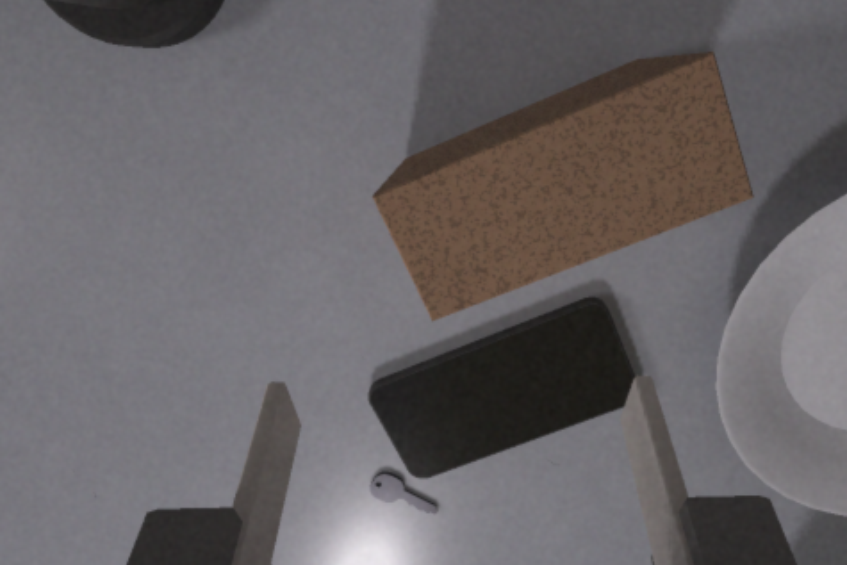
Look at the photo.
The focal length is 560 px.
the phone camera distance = 32.5 cm.
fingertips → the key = 27.0 cm.
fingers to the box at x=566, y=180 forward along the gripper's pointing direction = 9.7 cm.
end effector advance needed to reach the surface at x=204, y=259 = 16.5 cm.
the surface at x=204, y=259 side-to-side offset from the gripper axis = Left 14.3 cm.
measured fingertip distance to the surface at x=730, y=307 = 24.9 cm.
